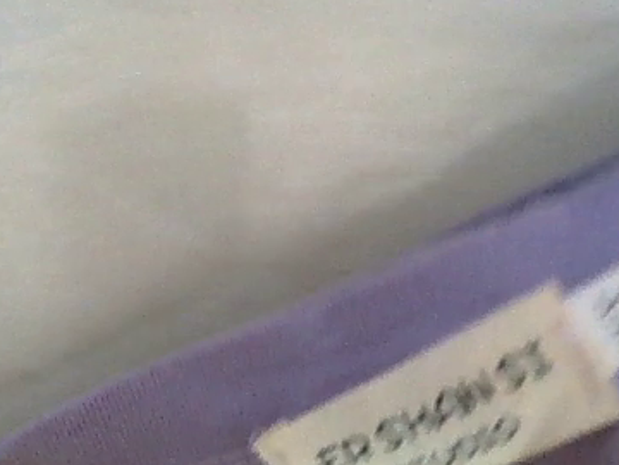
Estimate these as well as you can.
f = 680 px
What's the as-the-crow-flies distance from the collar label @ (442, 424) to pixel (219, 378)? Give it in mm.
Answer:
32 mm
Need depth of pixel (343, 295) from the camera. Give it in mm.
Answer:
93 mm
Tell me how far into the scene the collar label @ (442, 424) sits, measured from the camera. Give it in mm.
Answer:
93 mm
